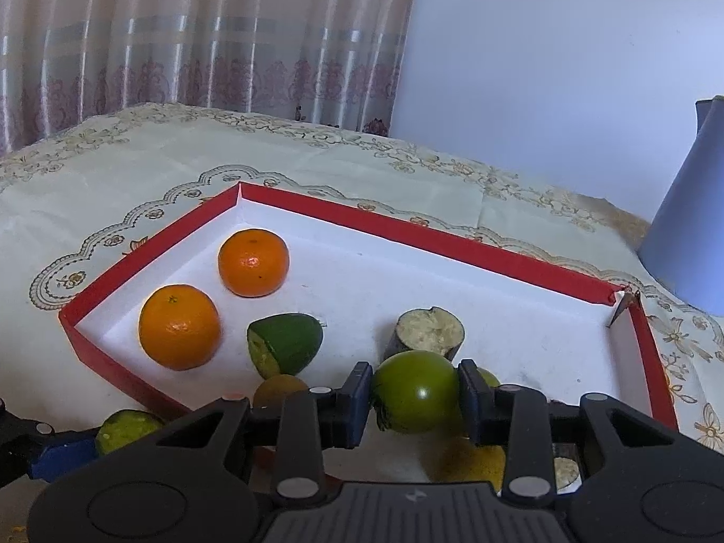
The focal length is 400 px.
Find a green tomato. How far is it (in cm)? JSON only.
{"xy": [416, 384], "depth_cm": 12.4}
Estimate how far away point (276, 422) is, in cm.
8.5
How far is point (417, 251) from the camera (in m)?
0.29
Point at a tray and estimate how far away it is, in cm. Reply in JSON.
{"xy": [537, 320], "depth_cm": 27.1}
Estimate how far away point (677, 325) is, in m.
0.32
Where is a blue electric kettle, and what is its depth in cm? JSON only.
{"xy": [707, 243], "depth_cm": 34.0}
